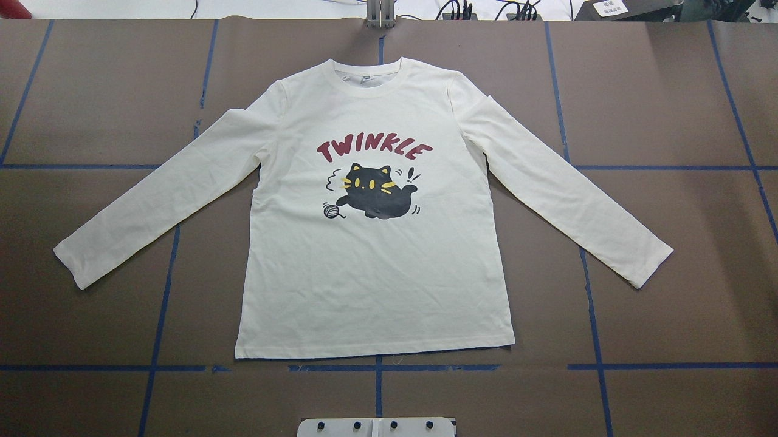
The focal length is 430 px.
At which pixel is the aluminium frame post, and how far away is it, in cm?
(380, 14), 99.3 cm
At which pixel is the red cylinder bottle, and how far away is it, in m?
(9, 9), 1.110 m
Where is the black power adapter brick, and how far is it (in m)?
(652, 10), 1.123 m
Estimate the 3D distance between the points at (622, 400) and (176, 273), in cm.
84.8
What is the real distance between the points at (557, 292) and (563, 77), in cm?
50.5
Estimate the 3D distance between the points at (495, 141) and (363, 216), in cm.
32.7
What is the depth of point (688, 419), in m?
0.735
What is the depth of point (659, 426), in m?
0.732
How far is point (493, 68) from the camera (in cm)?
99.3
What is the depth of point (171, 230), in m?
0.842
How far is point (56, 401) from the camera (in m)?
0.733
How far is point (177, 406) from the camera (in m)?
0.732
